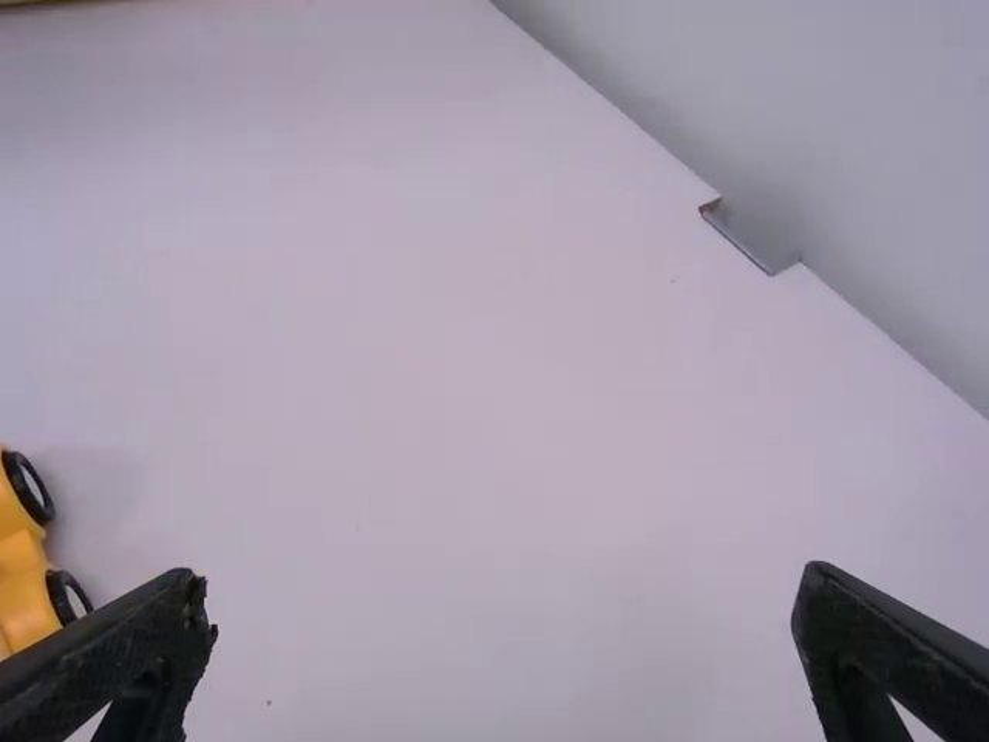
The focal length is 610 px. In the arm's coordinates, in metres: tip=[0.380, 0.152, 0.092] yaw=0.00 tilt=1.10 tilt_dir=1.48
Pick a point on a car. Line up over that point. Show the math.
Car: pixel (42, 599)
Spot straight below the gripper: (428, 718)
Offset right in the image ≈ -0.114 m
Offset up in the image ≈ 0.023 m
Image right, in the arm's axes = (cos(yaw), sin(yaw)) = (cos(0.00), sin(0.00)) = (1.000, 0.000)
Image up, in the arm's axes = (-sin(yaw), cos(yaw)) = (0.000, 1.000)
Move = offset right × image right + offset up × image up = -0.114 × (1.000, 0.000) + 0.023 × (0.000, 1.000) = (-0.114, 0.023) m
Target = tip + move = (0.380, 0.152) + (-0.114, 0.023) = (0.266, 0.175) m
Length of the move = √((-0.114)² + 0.023²) = 0.116 m
Lined up before the move (within 0.02 m)? 0.116 ≥ 0.02, so no
